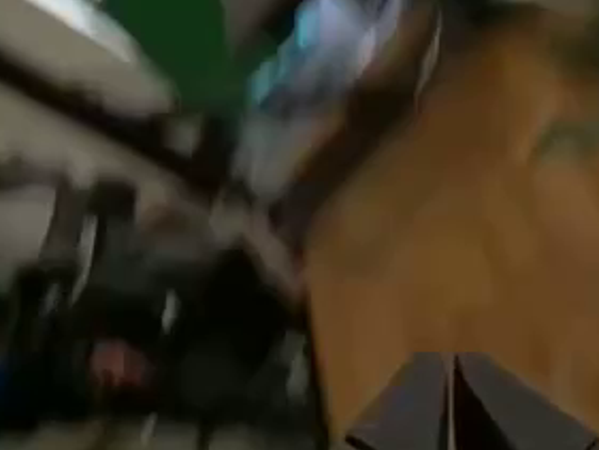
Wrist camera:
Does point x=348, y=318 lie farther from the camera than point x=523, y=231? Yes.
depth from camera for point x=593, y=218
Roughly is fine. Answer in a sentence. The distance between the camera and point x=593, y=218 comes out to 47 centimeters.
What's the distance to point x=438, y=65 from the camera position? Roughly is fine. Tell me briefly. The camera is separated from point x=438, y=65 by 73 centimeters.
